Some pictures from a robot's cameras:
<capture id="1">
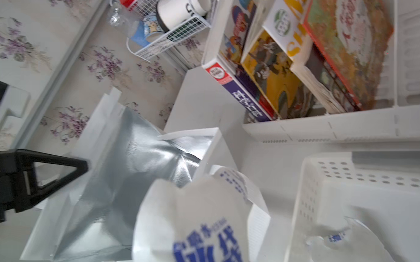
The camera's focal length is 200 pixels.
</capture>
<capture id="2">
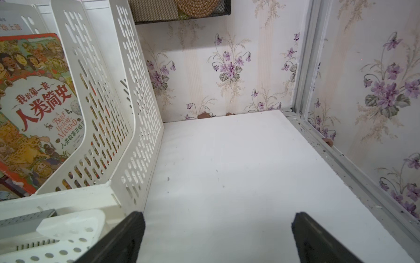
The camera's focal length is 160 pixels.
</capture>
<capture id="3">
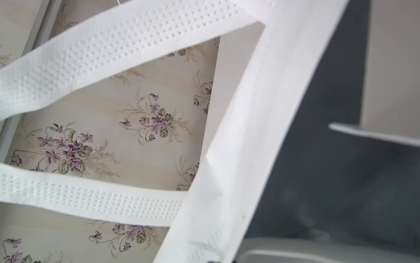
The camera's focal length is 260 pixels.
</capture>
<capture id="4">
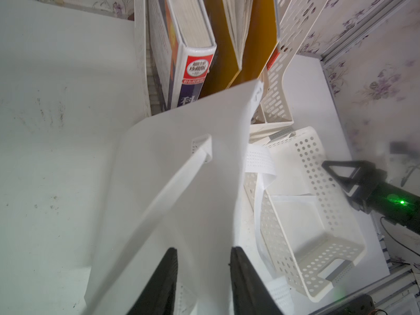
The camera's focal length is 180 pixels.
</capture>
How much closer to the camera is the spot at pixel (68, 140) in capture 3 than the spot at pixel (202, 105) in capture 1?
189 millimetres
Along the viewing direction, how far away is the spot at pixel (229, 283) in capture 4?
approximately 100 millimetres
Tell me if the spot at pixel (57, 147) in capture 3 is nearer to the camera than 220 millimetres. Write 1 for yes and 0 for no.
0
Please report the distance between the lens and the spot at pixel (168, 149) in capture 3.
approximately 642 millimetres
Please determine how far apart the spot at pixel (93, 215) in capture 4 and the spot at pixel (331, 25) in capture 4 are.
approximately 871 millimetres
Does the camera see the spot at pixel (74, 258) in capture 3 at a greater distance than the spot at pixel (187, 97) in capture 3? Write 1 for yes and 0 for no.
0
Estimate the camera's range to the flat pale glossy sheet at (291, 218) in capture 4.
approximately 456 millimetres
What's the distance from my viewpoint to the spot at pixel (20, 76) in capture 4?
approximately 319 millimetres
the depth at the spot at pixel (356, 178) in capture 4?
approximately 351 millimetres
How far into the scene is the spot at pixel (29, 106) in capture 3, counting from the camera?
approximately 113 millimetres
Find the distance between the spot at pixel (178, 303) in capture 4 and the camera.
approximately 124 millimetres
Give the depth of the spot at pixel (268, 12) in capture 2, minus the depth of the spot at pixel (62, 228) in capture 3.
-113 millimetres
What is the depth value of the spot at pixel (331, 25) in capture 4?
approximately 617 millimetres
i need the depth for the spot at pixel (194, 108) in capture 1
approximately 750 millimetres
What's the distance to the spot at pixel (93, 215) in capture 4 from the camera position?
approximately 309 millimetres
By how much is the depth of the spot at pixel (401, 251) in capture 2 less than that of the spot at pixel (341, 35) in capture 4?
501 millimetres
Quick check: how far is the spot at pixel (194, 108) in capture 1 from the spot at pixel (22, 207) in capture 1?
approximately 580 millimetres
